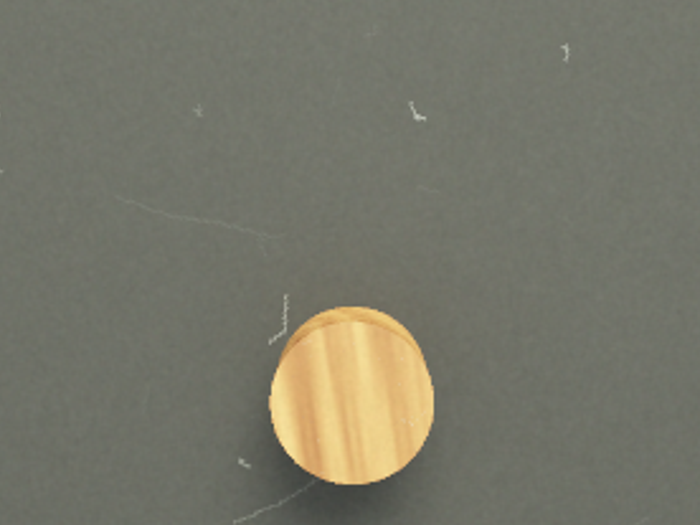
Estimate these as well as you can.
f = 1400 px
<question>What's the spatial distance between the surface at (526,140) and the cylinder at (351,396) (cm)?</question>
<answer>~7.4 centimeters</answer>
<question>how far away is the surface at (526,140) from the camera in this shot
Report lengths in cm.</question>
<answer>~32.8 centimeters</answer>
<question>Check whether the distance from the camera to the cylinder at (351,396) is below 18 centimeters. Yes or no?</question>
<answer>No</answer>
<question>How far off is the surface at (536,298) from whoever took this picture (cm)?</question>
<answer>~33.1 centimeters</answer>
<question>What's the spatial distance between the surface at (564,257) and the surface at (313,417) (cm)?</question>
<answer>~7.2 centimeters</answer>
